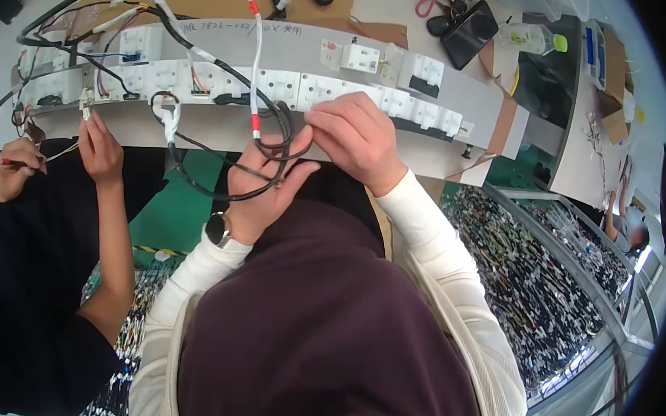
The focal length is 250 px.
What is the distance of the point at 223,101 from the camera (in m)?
0.243

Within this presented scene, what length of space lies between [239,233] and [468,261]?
1.119 ft

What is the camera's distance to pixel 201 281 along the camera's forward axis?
10.81 inches

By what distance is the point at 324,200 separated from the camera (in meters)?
0.482

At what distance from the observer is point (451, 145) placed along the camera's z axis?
0.449 m

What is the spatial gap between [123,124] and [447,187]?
5.932 feet

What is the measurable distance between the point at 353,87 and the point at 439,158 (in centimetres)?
28.5

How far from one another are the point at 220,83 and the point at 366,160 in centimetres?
17.8

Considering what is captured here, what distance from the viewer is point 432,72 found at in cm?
26.0

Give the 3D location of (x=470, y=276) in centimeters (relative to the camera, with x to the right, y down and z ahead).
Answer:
(20.8, 10.2, 32.2)

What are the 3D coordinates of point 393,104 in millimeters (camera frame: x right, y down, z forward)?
(76, -123, 278)

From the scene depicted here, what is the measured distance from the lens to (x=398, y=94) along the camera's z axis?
27.4 cm

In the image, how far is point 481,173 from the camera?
0.528m

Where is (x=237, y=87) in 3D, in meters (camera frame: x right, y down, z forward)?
(-0.100, -0.131, 0.232)

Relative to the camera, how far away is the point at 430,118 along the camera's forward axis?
287 millimetres

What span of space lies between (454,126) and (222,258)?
34.5 cm

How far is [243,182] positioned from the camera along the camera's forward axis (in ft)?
0.778
